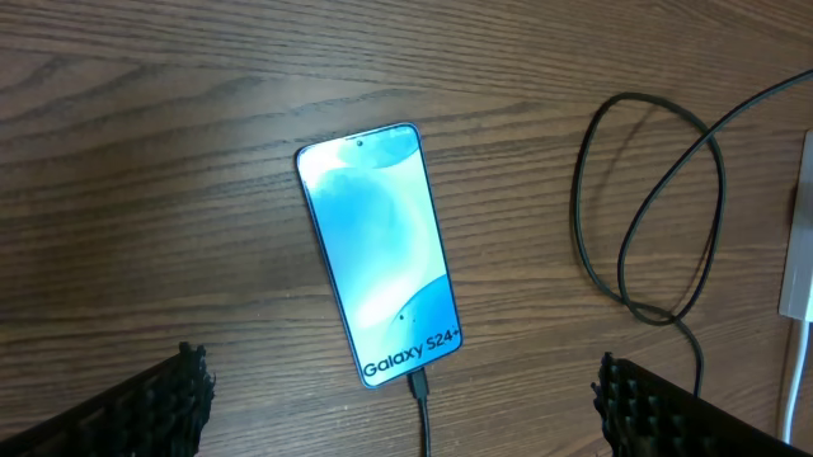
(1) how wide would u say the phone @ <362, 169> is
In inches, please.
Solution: 2.9 inches
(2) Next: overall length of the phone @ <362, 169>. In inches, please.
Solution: 6.1 inches
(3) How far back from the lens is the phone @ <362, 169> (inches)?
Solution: 9.5 inches
